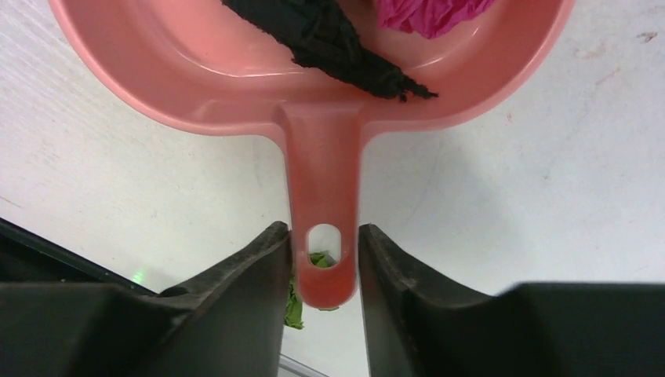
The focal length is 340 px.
How far into the scene is the spot at (630, 241), counting from the camera (meters)?
0.206 m
Please estimate how far the spot at (517, 198) lies from the spot at (630, 241). Measure in meters.
0.095 m
i need the depth for the spot at (497, 240)
Measure in meters.
0.199 m
what is distance between the spot at (23, 34) and the spot at (151, 302)
Measure in meters.
0.134 m
How far are the spot at (139, 163) and the spot at (497, 240) from each other (meters)?
0.195 m
Estimate depth: the spot at (139, 163). Measure in meters.
0.154 m
How far back from the lens is the spot at (198, 139) (meters)?
0.147 m
Looking at this photo, what's the depth of the spot at (23, 34) (meters)?
0.117 m
